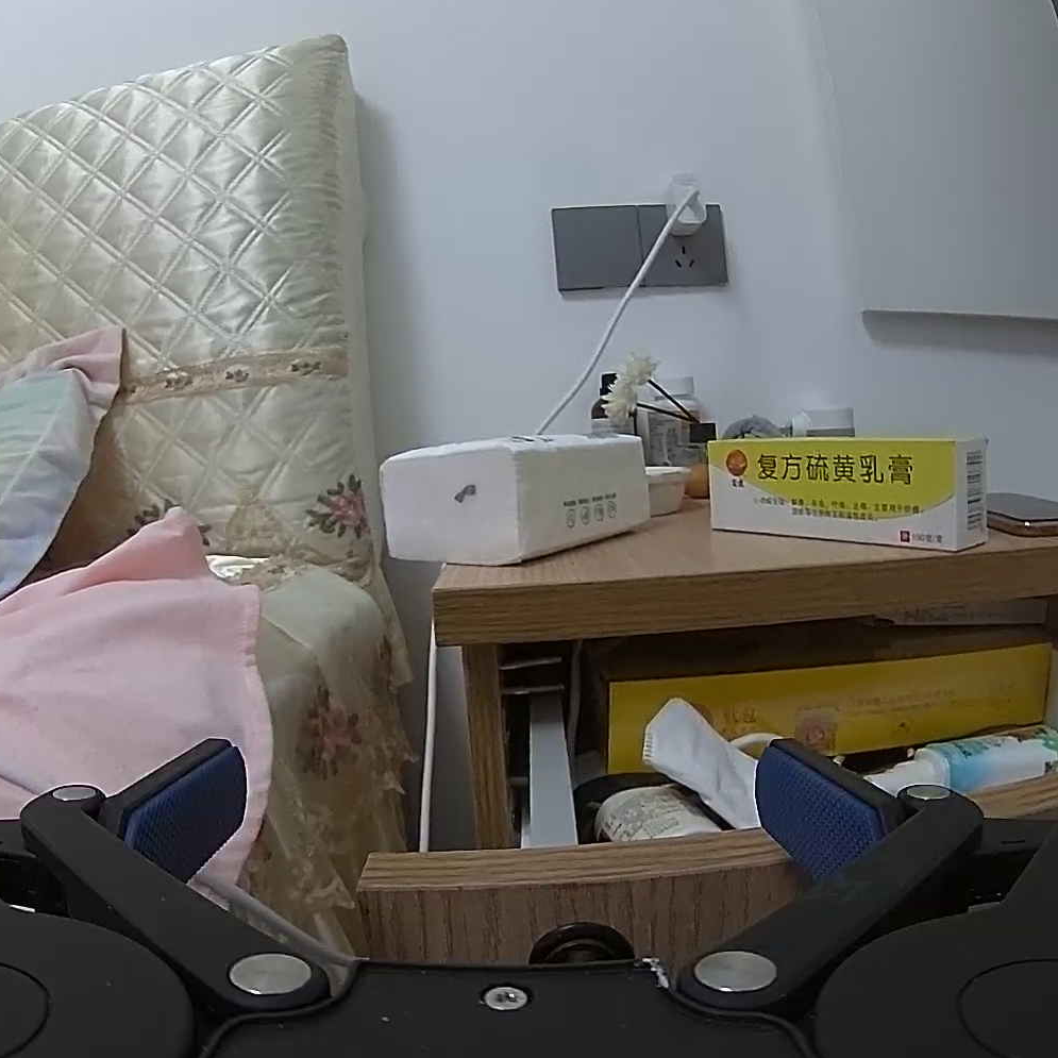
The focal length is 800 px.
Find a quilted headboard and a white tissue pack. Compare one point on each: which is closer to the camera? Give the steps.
Quilted headboard: at (187, 208), depth: about 60.6 cm
White tissue pack: at (494, 502), depth: about 36.5 cm
Comparison: 36.5 < 60.6
Closer to the camera: white tissue pack
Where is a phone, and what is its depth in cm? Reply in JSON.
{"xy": [1026, 516], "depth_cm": 35.0}
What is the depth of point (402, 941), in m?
0.155
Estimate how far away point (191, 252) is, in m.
0.609
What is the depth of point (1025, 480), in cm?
74.5
